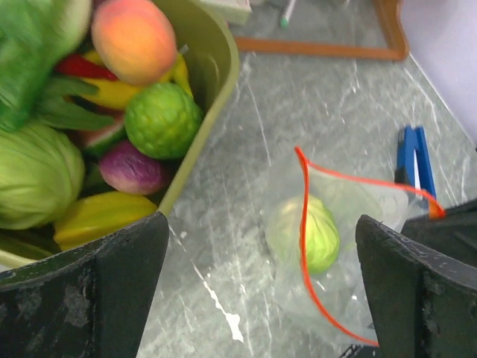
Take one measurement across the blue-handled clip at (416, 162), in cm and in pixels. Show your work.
True size ≈ 5.6 cm
Edges: (397, 166), (429, 160)
Size in pixels = √((429 − 397)² + (166 − 160)²) = 33 px
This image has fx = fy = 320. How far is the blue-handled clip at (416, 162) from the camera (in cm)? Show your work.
Depth = focal length × true size ÷ size in pixels = 320 × 5.6 ÷ 33 = 54.3 cm
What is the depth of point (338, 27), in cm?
62.3
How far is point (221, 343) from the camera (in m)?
0.389
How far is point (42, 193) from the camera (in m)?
0.273
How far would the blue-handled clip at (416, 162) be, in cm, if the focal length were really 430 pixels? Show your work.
Depth = focal length × true size ÷ size in pixels = 430 × 5.6 ÷ 33 = 73.0 cm
